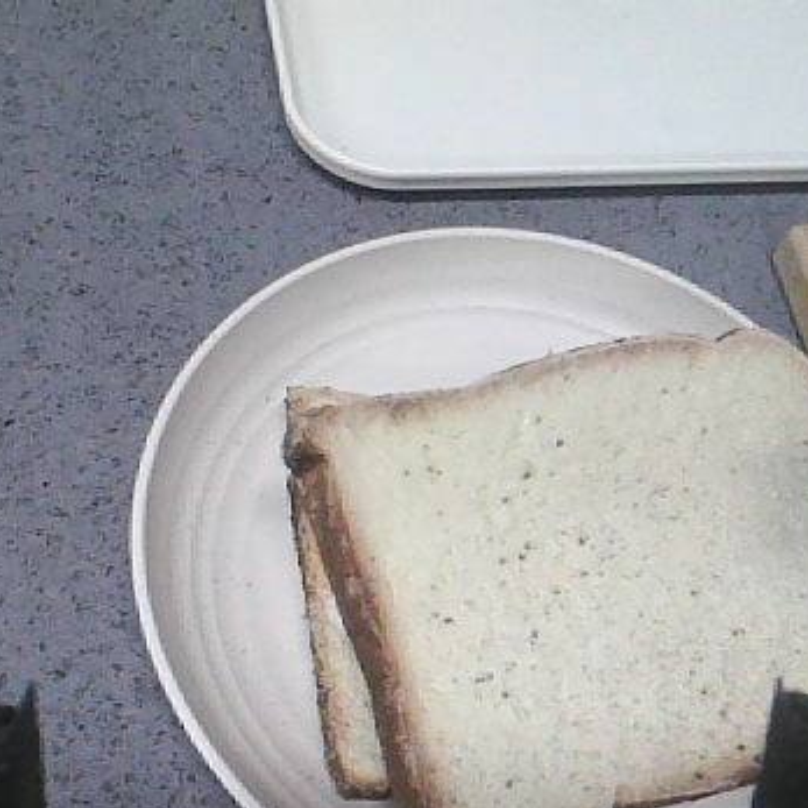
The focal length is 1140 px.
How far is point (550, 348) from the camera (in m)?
0.339
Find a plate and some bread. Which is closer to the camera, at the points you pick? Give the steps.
Plate: at (431, 308), depth ≈ 33.6 cm
Bread: at (587, 548), depth ≈ 25.8 cm
Comparison: 25.8 < 33.6
Closer to the camera: bread
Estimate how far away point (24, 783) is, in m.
0.097
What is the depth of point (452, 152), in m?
0.382
